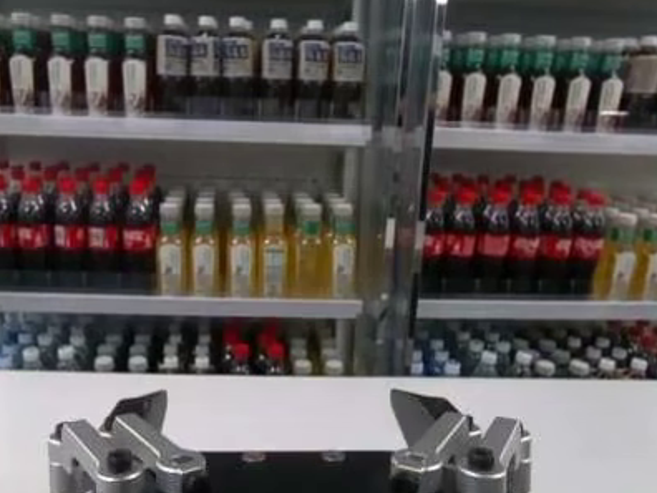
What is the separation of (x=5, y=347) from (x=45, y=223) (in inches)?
13.30

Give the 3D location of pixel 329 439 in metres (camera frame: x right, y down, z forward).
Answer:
(0.000, 0.178, 0.506)

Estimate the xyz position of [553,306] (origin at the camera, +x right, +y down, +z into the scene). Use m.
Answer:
(0.476, 0.130, 1.249)

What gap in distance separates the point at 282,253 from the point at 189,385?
0.587 metres

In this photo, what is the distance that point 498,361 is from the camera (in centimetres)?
131.3

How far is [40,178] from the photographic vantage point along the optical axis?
3.563 ft

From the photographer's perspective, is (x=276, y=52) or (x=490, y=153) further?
(x=490, y=153)

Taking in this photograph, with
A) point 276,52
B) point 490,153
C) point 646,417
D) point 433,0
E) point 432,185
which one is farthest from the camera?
point 490,153

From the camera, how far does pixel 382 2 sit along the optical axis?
3.612 ft

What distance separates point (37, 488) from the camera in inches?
15.21

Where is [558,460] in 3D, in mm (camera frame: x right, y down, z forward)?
(202, 191, 511)

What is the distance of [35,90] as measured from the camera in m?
1.031

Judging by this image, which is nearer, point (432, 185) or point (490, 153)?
point (432, 185)

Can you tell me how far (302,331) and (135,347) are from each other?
416mm

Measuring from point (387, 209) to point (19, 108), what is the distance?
75.5 cm

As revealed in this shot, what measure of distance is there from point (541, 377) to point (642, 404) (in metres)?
0.687

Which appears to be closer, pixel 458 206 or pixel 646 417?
pixel 646 417

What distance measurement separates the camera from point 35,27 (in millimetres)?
1016

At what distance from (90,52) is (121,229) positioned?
35.6cm

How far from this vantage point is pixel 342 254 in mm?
1167

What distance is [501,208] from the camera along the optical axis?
4.034ft

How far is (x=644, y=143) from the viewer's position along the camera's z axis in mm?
1245

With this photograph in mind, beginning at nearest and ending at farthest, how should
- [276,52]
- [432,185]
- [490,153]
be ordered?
[276,52], [432,185], [490,153]
